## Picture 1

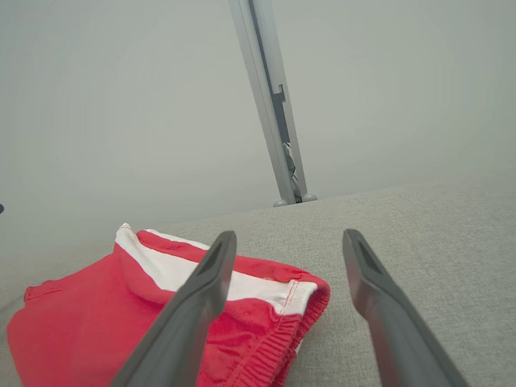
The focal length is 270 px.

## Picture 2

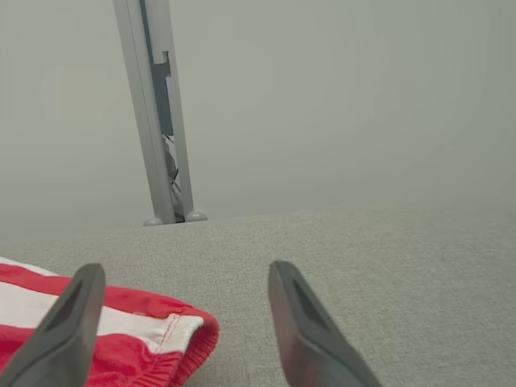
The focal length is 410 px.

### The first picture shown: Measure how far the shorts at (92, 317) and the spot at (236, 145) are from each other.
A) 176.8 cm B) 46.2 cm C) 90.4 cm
B)

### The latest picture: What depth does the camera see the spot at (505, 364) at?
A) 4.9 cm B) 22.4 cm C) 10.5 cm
B)

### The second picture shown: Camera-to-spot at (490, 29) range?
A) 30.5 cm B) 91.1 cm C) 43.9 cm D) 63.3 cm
D)

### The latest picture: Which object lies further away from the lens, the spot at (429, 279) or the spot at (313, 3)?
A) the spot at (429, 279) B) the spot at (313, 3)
B)

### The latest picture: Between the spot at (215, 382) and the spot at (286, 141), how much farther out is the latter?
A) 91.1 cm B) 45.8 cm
B)

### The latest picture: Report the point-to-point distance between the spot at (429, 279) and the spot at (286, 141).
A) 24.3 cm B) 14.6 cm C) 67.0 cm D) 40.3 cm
D)

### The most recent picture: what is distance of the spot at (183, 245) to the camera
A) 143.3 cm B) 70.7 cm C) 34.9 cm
C)

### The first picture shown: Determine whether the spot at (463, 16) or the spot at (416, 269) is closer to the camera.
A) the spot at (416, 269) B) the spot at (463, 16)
A)

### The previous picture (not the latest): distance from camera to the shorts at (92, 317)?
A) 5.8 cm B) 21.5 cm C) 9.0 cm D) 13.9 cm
B)

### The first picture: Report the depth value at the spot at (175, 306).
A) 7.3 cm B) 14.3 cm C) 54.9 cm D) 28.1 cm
A)

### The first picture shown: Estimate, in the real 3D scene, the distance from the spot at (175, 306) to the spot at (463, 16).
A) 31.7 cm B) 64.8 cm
B)

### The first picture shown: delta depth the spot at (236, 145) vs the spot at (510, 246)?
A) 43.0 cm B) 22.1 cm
A)

